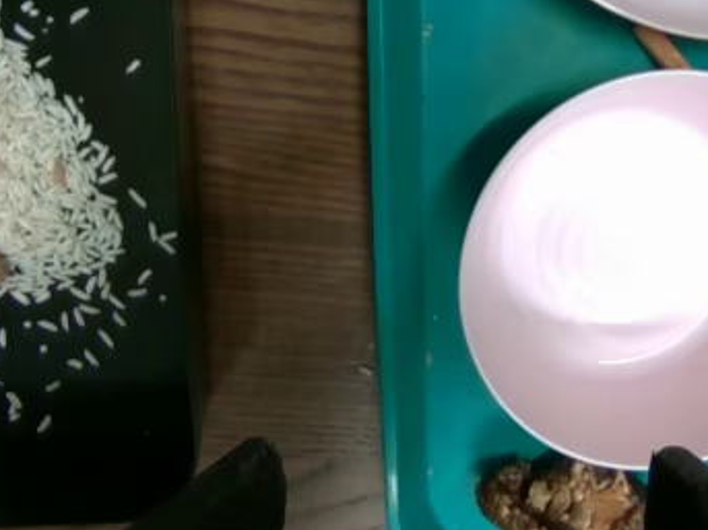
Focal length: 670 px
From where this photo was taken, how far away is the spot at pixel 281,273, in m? 0.239 meters.
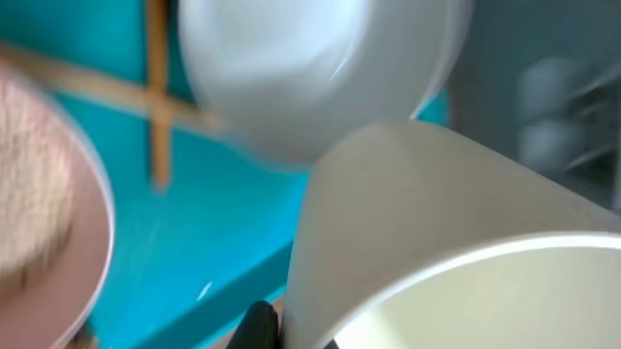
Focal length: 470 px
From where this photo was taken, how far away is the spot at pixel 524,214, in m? 0.077 meters.
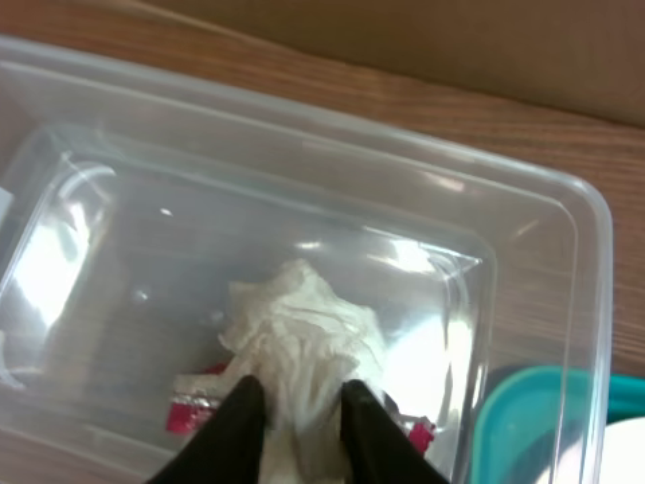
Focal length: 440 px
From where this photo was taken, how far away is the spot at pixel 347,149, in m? 0.207 meters.
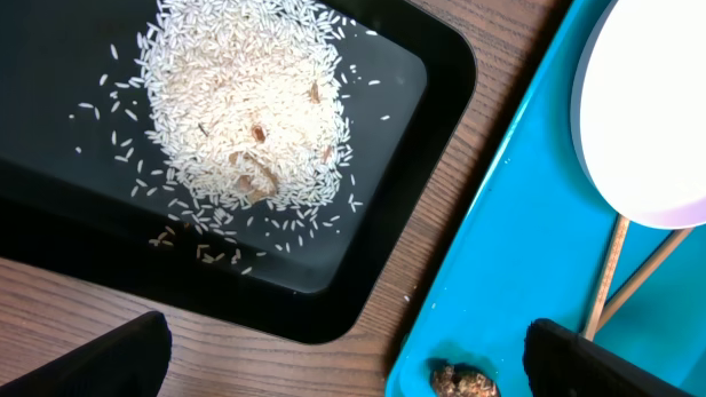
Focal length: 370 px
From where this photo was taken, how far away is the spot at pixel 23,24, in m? 0.178 meters.
